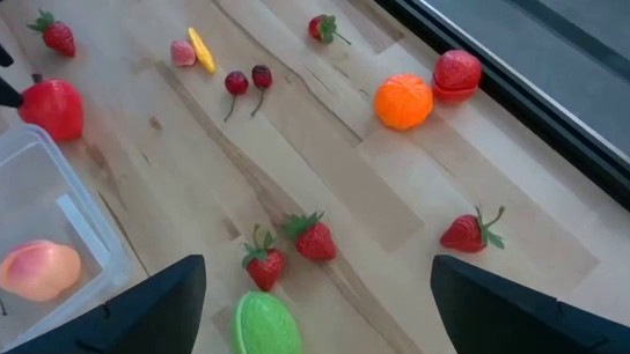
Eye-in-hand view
(1) After turning the printed photo 360 degrees, which side of the red fruit located at (466, 237) is the lime-green oval fruit located at (268, 347) on, right or left?
Solution: left
(2) Turning the photo 90 degrees so its right edge becomes the bottom, would the red fruit located at (466, 237) be below or above the gripper?
Solution: below
(3) If the gripper swept sideways toward the orange located at (404, 93), which of its sides, right or left, would the gripper reach first, as seen from the camera?
Solution: left
(4) Poking the lime-green oval fruit located at (268, 347) so it drifts away from the orange located at (404, 93): right or left side, as the camera sees it?
Solution: right
